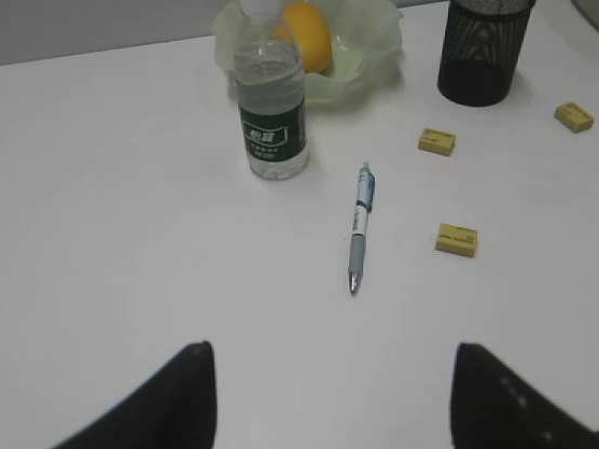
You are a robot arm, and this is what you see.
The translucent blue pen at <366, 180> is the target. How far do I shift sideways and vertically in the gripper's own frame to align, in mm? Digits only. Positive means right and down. 38, 49
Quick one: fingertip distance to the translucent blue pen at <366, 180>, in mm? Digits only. 382
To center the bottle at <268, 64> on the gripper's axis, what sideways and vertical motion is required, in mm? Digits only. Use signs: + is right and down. -45, -55
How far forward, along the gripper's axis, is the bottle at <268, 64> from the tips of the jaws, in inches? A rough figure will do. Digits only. 13
